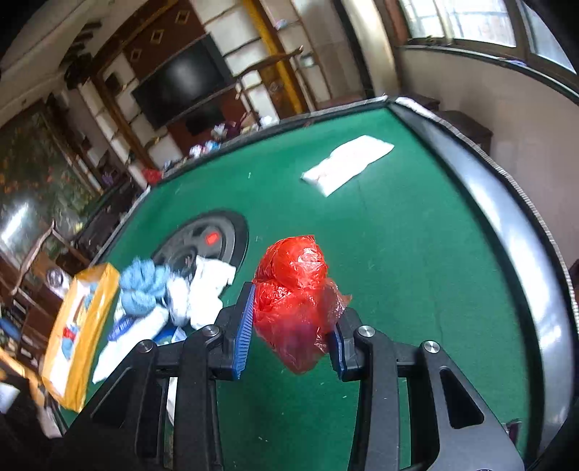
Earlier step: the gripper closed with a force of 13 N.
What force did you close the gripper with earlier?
13 N
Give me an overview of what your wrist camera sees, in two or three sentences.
My black gripper is over a green surface with a dark border, with a crumpled, shiny red item between its fingers. To the left are white and blue items, a dark disc and a yellow-edged container. The view is tilted, with a room and windows in the background.
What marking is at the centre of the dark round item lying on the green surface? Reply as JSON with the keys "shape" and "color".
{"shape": "circle", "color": "red"}
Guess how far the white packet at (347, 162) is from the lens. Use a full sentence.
From the viewpoint of this photo, the white packet at (347, 162) is 30.9 centimeters away.
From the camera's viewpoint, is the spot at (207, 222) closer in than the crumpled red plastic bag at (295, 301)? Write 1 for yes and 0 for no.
0
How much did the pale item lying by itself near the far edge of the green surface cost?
I can't tell from the photo.
